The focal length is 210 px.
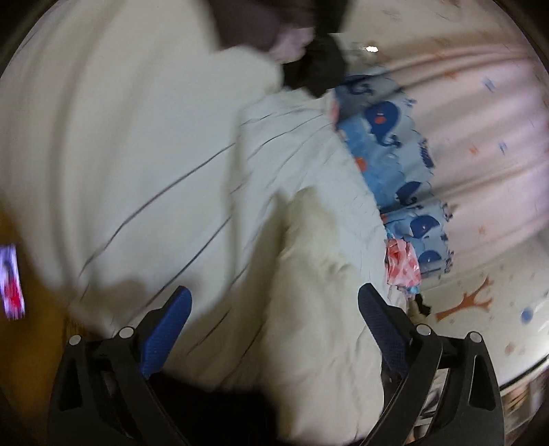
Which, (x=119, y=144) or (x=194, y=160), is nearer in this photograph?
(x=119, y=144)

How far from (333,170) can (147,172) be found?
725 mm

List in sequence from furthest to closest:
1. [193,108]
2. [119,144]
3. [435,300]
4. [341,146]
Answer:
[435,300] → [341,146] → [193,108] → [119,144]

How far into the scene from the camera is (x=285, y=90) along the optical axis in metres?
0.63

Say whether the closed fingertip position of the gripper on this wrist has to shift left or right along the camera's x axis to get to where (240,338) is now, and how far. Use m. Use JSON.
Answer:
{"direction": "left", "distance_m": 0.031}

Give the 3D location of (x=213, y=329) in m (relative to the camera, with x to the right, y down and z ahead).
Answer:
(-0.051, 0.082, 0.158)

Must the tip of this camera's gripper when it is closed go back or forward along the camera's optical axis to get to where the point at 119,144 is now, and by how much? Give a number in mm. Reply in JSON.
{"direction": "back", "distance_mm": 22}

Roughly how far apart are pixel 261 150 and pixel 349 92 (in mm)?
1063

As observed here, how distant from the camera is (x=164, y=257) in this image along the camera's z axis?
140 mm

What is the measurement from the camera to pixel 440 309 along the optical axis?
1.40m

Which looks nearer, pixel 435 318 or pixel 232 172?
pixel 232 172

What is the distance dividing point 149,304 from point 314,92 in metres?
0.89

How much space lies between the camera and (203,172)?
0.19 meters

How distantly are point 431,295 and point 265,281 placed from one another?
2.10 meters

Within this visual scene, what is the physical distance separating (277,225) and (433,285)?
2.08 m

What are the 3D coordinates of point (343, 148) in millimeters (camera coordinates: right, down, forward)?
(357, -428, 998)

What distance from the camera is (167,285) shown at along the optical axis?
139 mm

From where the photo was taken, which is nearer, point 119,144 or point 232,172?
point 119,144

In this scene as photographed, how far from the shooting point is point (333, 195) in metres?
0.58

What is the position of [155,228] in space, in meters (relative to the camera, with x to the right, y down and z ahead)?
(-0.086, -0.002, 0.137)

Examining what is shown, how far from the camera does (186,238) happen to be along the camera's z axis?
15.8 centimetres

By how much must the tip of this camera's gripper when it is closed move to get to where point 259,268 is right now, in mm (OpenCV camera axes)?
(-16, 4, 89)

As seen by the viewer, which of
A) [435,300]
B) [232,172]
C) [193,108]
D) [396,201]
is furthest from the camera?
[435,300]

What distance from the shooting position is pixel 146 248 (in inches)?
5.10

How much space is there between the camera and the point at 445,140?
90.2cm

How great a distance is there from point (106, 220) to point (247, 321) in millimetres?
147

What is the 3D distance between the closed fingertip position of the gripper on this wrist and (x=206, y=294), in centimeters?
6.4
